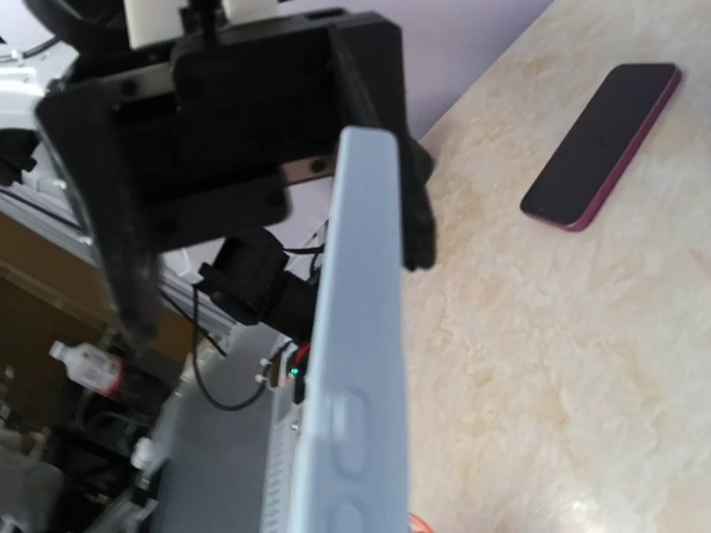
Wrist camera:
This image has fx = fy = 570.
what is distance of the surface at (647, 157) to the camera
346 millimeters.
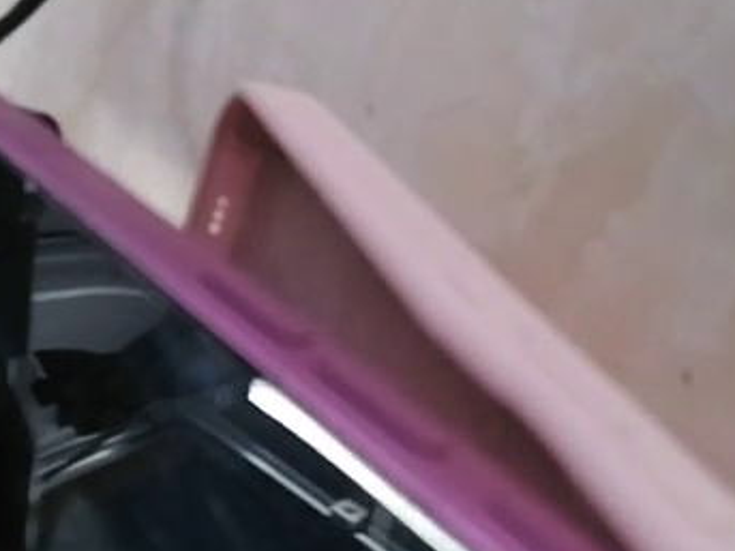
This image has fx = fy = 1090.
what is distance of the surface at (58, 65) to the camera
357 millimeters.
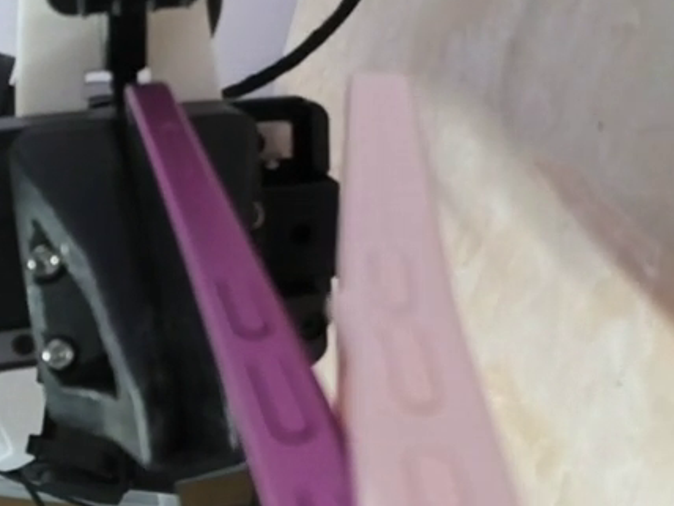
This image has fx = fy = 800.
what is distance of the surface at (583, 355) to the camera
201 millimeters.
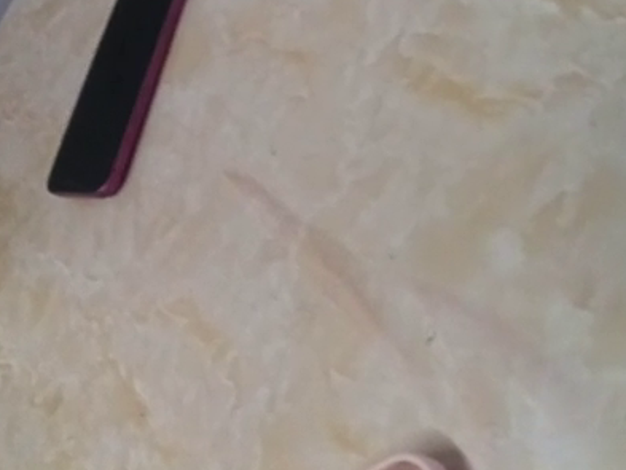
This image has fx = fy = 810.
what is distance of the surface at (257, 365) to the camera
323 millimeters.
